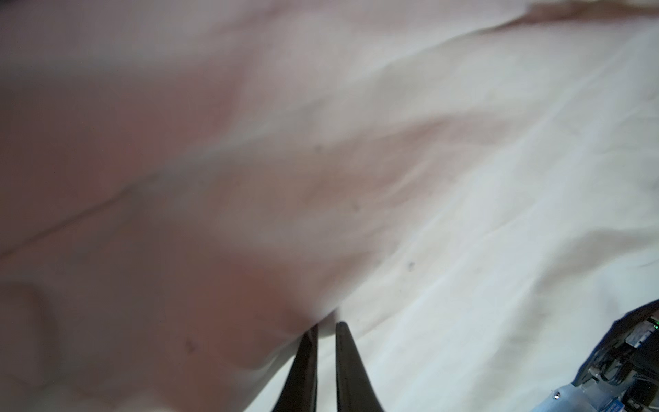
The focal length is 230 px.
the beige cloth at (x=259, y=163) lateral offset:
1.8 centimeters to the left
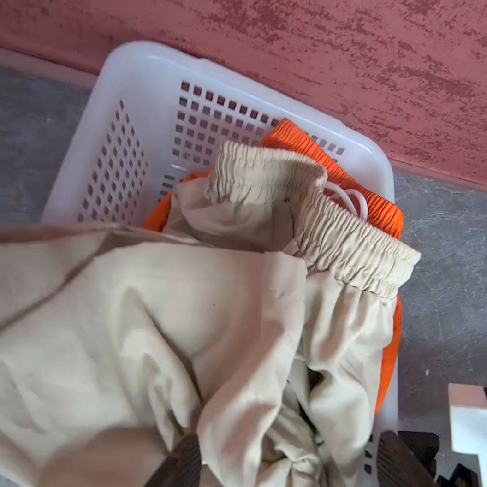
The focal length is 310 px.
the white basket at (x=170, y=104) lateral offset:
8.9 centimeters to the left
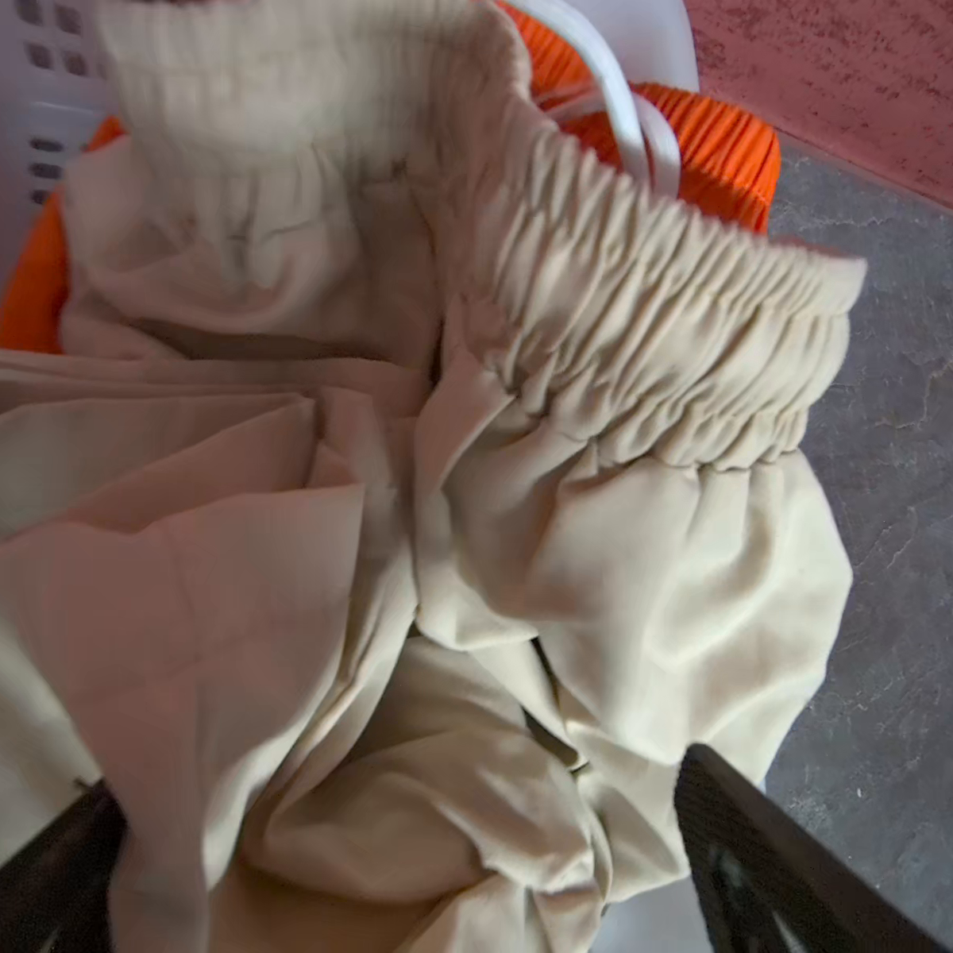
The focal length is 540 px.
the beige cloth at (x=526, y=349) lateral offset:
2.3 centimeters to the right
